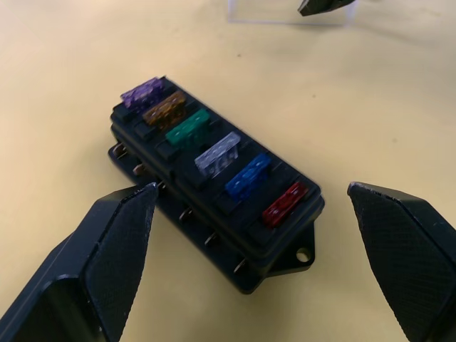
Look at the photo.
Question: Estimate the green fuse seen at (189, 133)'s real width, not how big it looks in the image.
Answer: 12 millimetres

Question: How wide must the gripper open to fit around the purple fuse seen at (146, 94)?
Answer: 12 millimetres

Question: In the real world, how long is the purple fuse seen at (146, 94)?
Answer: 23 millimetres

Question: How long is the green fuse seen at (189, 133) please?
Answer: 23 millimetres

